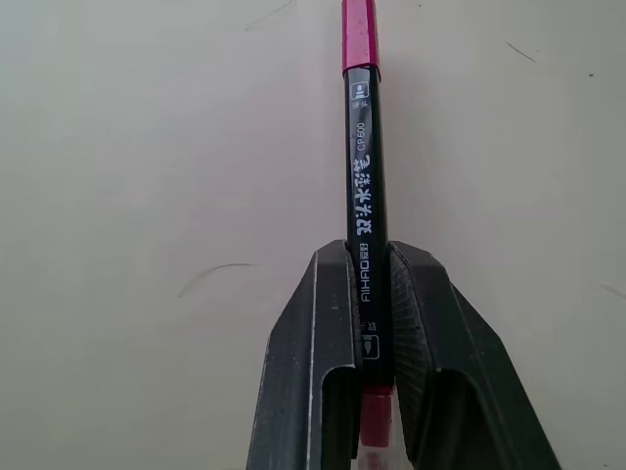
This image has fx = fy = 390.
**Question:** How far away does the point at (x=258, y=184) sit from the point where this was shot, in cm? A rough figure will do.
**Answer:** 12 cm

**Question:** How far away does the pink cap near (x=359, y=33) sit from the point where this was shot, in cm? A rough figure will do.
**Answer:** 10 cm

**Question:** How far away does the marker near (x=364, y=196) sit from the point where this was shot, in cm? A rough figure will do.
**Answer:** 9 cm

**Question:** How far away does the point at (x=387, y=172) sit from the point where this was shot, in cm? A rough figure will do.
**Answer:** 11 cm

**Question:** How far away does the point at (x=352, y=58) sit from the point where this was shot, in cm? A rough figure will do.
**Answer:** 10 cm

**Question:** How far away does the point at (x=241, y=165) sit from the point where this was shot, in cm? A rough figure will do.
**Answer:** 12 cm

